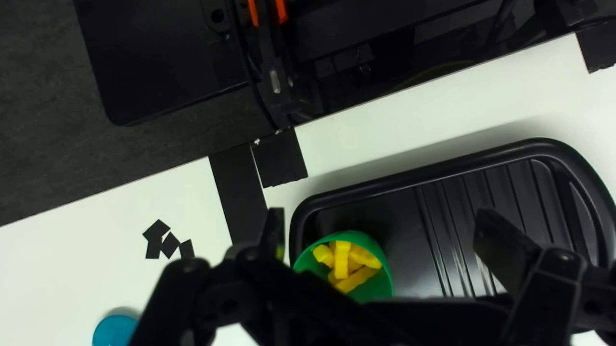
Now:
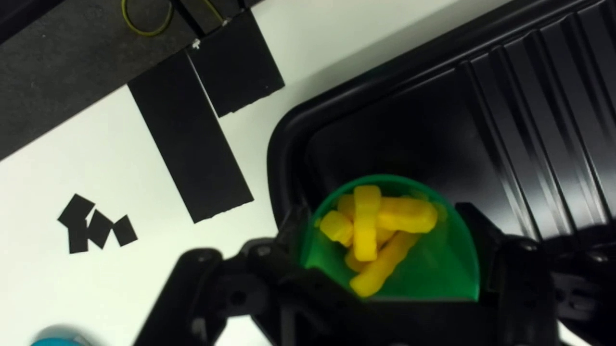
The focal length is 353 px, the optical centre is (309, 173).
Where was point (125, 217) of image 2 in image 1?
[189, 240]
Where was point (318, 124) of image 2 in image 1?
[325, 207]
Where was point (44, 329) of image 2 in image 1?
[114, 309]
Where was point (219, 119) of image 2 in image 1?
[263, 189]
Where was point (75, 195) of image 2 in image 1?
[158, 220]
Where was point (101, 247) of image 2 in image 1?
[168, 257]
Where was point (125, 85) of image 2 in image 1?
[206, 156]
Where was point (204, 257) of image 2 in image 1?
on the gripper
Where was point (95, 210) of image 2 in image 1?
[169, 232]
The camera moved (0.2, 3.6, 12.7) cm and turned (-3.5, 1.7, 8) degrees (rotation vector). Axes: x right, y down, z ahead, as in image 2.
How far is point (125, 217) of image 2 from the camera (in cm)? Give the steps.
Match in image 1: (189, 240)
Lens distortion: small
With the camera's turn undone = (189, 240) rotated by (3.5, -1.7, -8) degrees = (188, 235)
Parallax in x = 188 − 125 = 63 px
Pixels from centre = 188 − 309 = -121 px
Depth = (focal length × move right − pixels from centre × move ahead) ÷ parallax = (353 × 0.2 − (-121) × 12.7) ÷ 63 = (70.6 − (-1536.7)) ÷ 63 = 1607.3 ÷ 63 = 25.5 cm
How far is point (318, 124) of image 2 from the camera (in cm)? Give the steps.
Match in image 1: (325, 207)
Lens distortion: small
With the camera's turn undone = (325, 207) rotated by (3.5, -1.7, -8) degrees = (318, 184)
Parallax in y = 184 − 124 = 60 px
Pixels from centre = 184 − 173 = 11 px
Depth = (focal length × move down − pixels from centre × move ahead) ÷ parallax = (353 × 3.6 − 11 × 12.7) ÷ 60 = (1270.8 − 139.7) ÷ 60 = 1131.1 ÷ 60 = 18.9 cm
